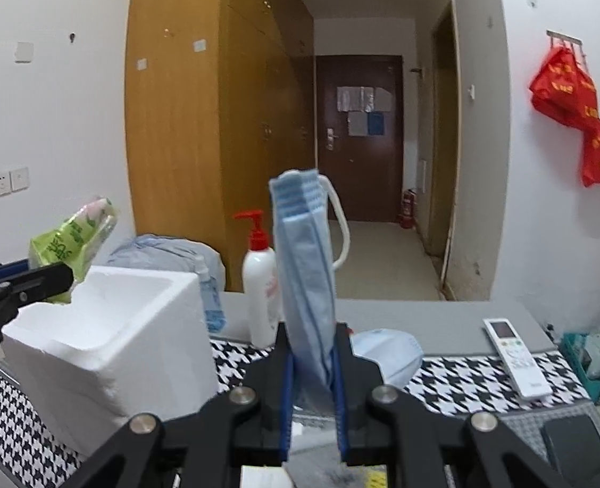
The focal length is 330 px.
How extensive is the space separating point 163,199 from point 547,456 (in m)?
1.752

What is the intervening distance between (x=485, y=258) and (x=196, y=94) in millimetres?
1583

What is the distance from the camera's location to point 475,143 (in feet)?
4.948

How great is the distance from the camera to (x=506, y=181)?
1.134 m

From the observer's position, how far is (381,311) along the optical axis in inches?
21.83

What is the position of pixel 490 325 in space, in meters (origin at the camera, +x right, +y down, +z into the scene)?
(0.306, 0.131, 0.450)

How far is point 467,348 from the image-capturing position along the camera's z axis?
426 mm

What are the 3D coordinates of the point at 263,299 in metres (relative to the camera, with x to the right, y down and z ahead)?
(-0.050, 0.077, 0.442)

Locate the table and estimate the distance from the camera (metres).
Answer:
[460,397], 0.337 metres

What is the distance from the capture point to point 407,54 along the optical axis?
3209 millimetres

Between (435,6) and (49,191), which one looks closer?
(49,191)

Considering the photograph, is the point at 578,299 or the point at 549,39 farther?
the point at 578,299

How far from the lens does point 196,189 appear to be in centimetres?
153.5

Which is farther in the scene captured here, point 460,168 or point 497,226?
point 460,168

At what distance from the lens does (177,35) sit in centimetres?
129.6

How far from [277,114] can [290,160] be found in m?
0.496

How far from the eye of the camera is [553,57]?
0.839 m

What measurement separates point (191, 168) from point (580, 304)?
6.790 ft
